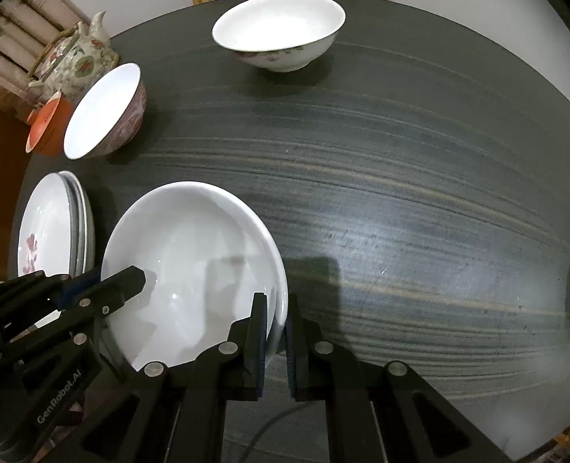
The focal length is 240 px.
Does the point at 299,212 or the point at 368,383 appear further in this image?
the point at 299,212

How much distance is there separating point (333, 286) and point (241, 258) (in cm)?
5.8

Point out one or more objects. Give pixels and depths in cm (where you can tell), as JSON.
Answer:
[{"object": "orange lidded pot", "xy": [45, 126]}, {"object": "flowered teapot", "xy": [75, 59]}, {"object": "plain white deep plate", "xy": [192, 255], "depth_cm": 13.5}, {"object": "flowered bowl", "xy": [278, 27]}]

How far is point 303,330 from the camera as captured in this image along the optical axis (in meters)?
0.085

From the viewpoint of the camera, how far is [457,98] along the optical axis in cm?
15.8

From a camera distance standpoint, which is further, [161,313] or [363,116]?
[363,116]

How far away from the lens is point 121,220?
10.9cm

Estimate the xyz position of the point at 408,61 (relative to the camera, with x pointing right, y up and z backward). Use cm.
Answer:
(12.4, 16.8, -17.1)

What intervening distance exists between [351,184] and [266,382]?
0.470ft

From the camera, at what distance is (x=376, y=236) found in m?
0.146

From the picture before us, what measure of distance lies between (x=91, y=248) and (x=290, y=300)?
6.52 inches

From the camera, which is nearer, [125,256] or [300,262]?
[125,256]

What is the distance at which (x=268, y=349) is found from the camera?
0.310 ft

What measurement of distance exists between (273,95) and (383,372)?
198mm

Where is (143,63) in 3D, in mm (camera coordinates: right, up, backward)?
(-184, 225, -221)

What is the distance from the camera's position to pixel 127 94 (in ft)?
0.573

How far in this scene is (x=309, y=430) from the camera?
0.126m

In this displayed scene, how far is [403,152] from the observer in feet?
0.507
